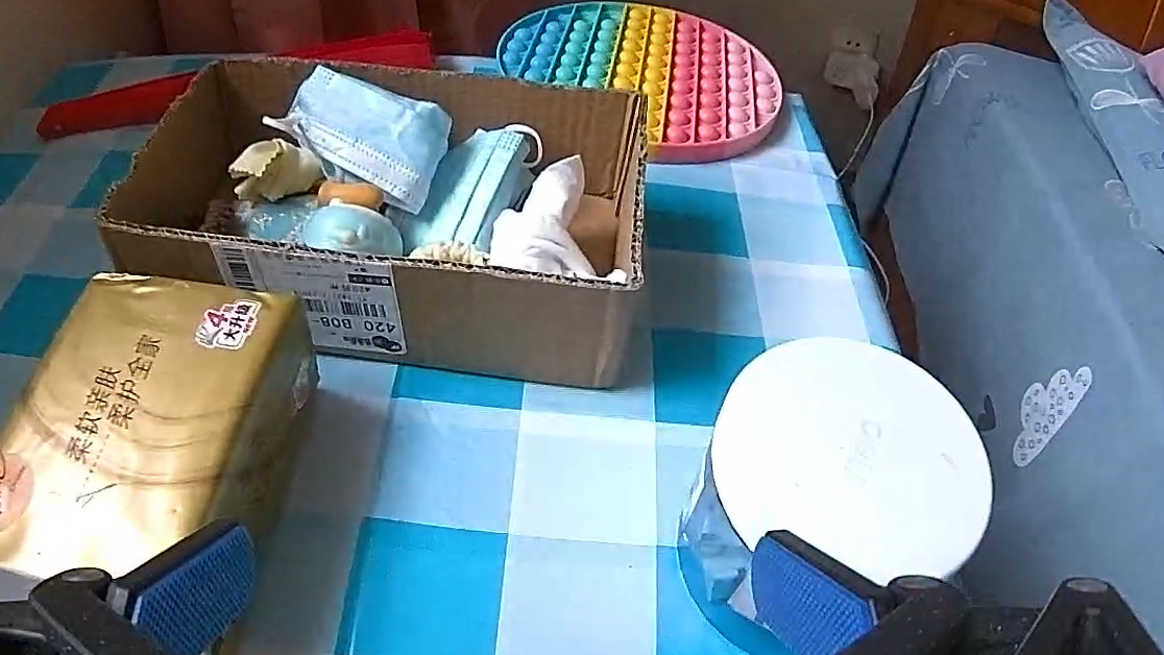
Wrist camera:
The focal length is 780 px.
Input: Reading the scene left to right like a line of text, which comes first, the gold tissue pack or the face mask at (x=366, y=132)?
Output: the gold tissue pack
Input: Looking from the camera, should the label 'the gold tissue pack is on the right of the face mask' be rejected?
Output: yes
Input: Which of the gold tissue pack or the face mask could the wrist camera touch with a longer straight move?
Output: the face mask
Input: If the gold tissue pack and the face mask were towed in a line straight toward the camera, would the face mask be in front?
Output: no
